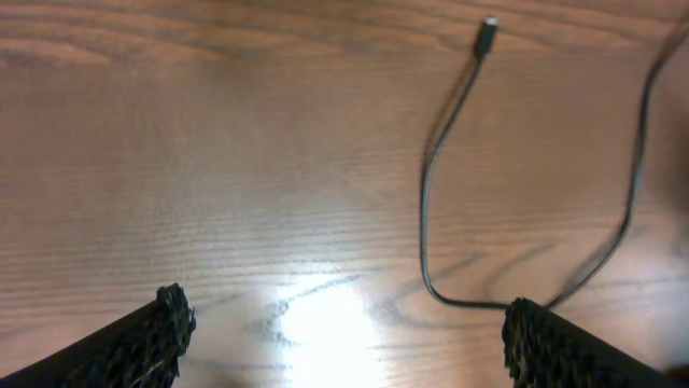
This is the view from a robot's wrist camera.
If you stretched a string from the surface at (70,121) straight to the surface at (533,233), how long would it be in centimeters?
As the crow flies, the surface at (70,121) to the surface at (533,233) is 38.8cm.
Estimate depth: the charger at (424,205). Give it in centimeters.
The scene depth at the charger at (424,205) is 30.2cm.
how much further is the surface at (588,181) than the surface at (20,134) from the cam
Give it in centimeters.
Compared with the surface at (20,134), the surface at (588,181) is farther from the lens by 10.6cm.
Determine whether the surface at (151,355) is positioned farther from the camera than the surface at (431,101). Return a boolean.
False
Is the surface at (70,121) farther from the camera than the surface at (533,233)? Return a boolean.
False
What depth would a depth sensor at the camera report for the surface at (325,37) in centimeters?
Relative to the camera, the surface at (325,37) sits at a depth of 25.9cm.
